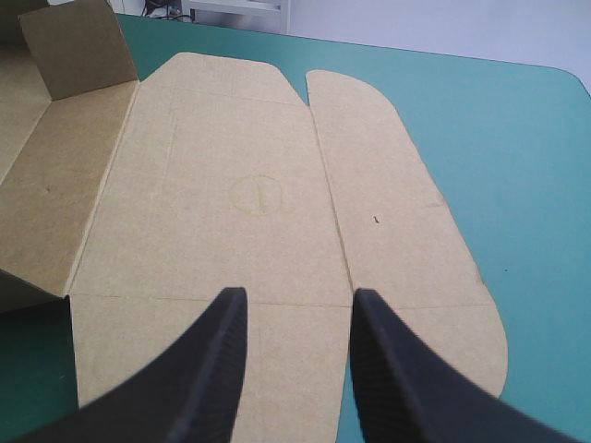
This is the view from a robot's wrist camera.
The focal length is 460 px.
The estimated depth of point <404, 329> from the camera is 10 cm.
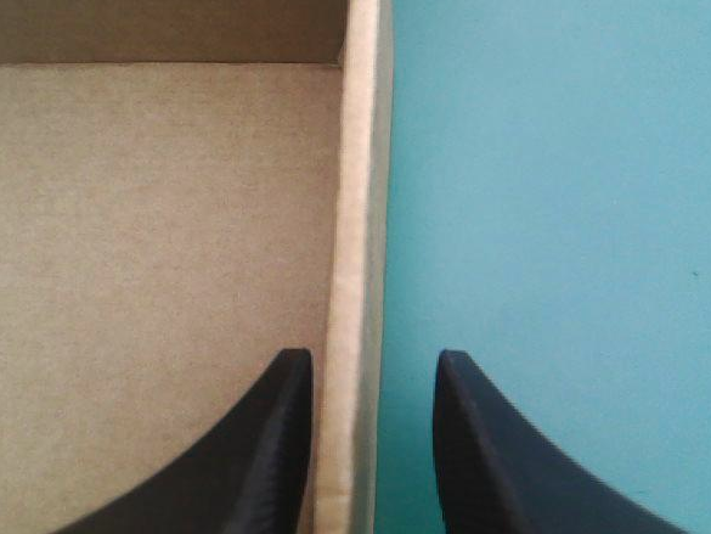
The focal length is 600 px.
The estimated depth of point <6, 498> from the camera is 18 cm.
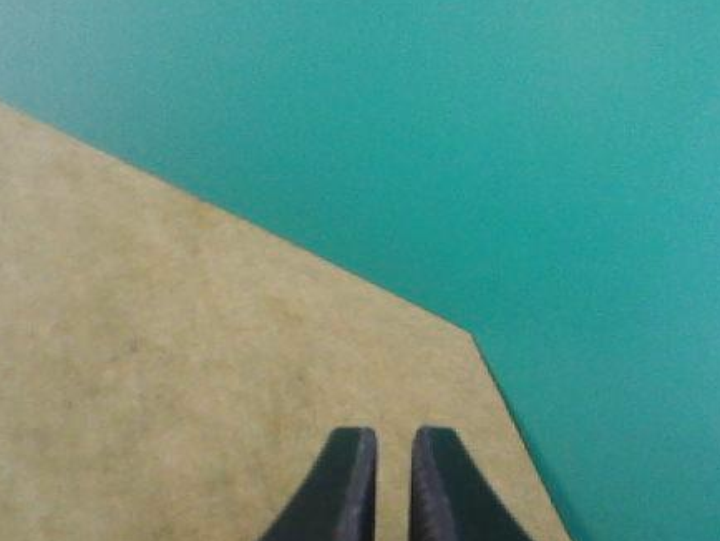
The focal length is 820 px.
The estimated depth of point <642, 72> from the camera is 21 cm.
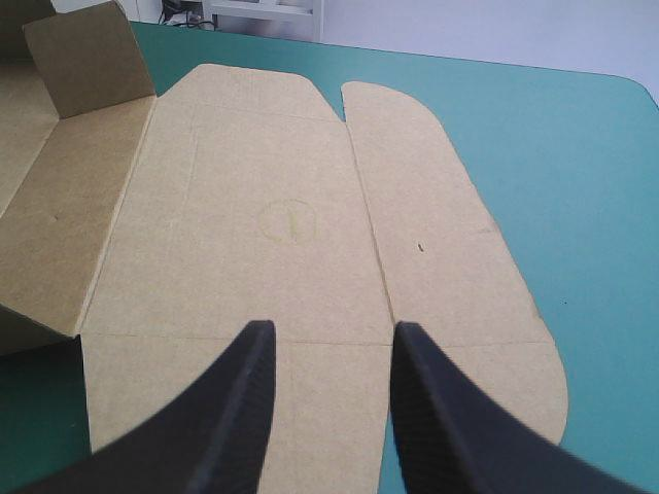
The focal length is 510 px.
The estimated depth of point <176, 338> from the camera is 30 cm.
